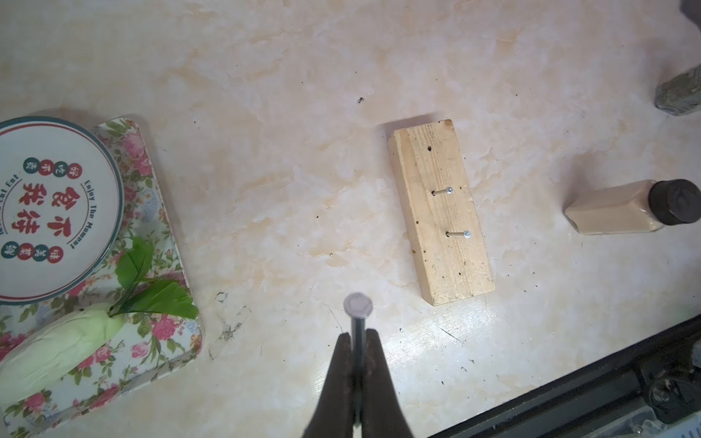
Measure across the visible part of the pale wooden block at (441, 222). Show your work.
Physical size ≈ 19.9 cm
Opposite edges: (418, 126), (460, 298)
Size in the image = √((460 - 418)² + (298 - 126)²) = 177 px
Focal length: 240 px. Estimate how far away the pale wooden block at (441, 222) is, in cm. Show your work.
Distance = focal length · physical size / size in the image = 240 · 19.9 / 177 = 27.0 cm
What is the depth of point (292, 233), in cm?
31.7
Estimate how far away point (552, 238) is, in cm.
33.7
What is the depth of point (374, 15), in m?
0.369
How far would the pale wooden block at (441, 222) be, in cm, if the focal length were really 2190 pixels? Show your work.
Distance = focal length · physical size / size in the image = 2190 · 19.9 / 177 = 246.2 cm
